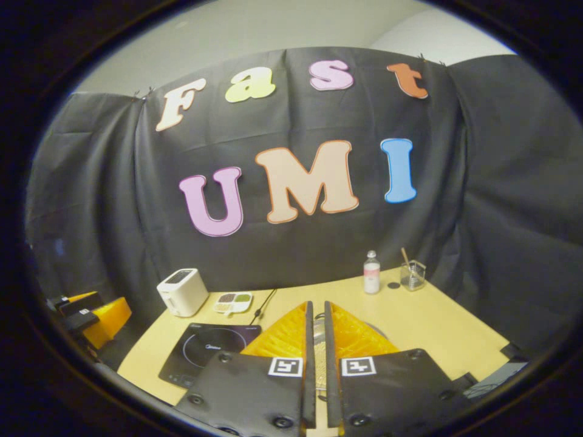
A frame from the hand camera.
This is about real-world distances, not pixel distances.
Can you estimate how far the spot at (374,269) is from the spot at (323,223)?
10.7in.

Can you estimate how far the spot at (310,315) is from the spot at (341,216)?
25.4in.

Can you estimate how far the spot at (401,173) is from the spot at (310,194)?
15.1in.

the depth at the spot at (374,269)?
24.7in.

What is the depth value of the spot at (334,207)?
28.3in.

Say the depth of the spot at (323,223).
29.1in.

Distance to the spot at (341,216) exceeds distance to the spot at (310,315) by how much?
24.2in.

